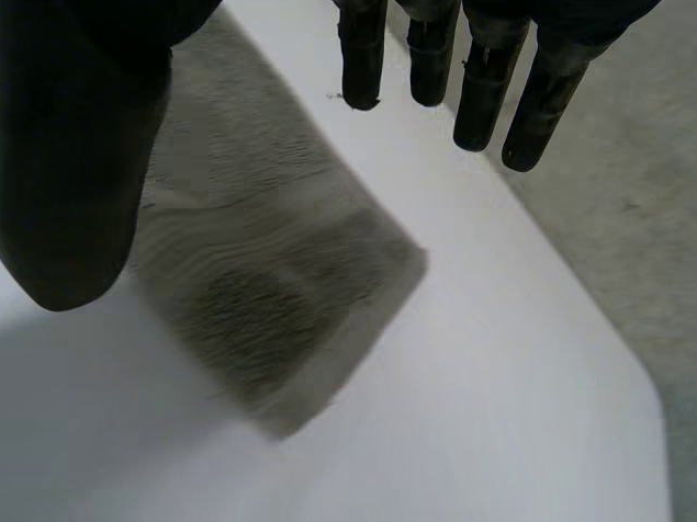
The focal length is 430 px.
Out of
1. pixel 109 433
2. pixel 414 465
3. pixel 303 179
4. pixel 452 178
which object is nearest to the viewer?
pixel 109 433

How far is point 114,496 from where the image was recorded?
139 millimetres

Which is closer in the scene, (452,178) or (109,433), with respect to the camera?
(109,433)

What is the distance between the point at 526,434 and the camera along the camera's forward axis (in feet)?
1.034

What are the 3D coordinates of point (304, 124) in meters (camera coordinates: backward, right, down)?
(-0.348, -0.035, -0.110)

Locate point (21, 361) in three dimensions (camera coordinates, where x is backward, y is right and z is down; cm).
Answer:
(-14.2, -10.9, 3.3)

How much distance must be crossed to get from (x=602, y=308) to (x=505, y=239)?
223 mm

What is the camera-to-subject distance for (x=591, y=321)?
1.807 feet

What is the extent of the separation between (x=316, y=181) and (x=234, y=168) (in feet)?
0.227

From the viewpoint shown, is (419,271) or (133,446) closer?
(133,446)

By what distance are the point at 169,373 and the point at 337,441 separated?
85mm

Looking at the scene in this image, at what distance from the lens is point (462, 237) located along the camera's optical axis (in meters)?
0.426

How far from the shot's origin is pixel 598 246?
1.919 feet

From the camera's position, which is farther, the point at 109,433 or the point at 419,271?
the point at 419,271

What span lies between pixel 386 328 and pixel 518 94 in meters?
0.451

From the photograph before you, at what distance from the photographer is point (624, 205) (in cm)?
55.5

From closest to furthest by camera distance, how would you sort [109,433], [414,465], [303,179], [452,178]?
[109,433] → [414,465] → [303,179] → [452,178]

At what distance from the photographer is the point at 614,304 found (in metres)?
0.596

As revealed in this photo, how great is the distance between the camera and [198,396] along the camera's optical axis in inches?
6.83

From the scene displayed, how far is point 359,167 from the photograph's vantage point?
370 millimetres

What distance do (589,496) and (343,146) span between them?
0.340m

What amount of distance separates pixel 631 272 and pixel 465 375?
405 mm

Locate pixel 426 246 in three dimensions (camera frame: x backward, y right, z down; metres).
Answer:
(-0.369, 0.066, -0.013)
